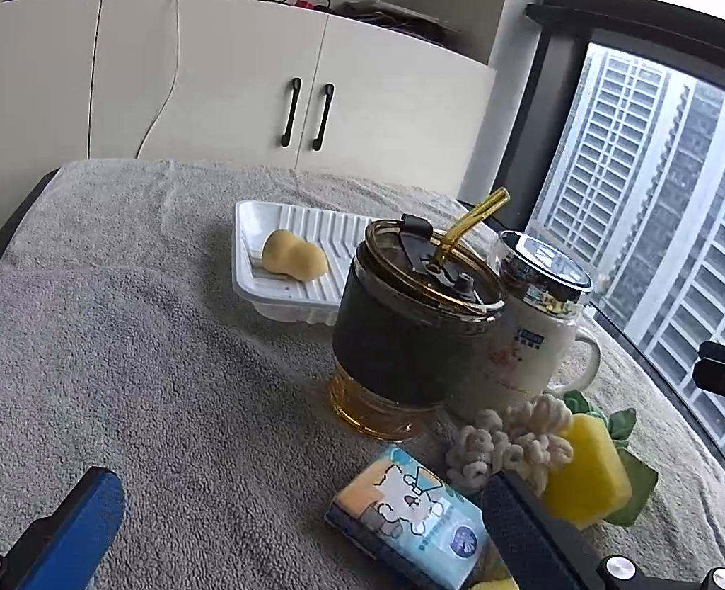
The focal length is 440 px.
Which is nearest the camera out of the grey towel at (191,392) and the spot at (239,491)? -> spot at (239,491)
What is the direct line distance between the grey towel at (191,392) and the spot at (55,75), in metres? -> 0.64
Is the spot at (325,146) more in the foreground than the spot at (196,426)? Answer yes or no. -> No.
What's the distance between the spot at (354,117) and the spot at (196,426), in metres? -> 0.70
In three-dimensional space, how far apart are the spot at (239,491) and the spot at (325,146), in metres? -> 0.71
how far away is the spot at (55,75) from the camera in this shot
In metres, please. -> 0.52
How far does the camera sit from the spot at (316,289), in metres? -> 0.39
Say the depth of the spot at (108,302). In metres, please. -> 0.29
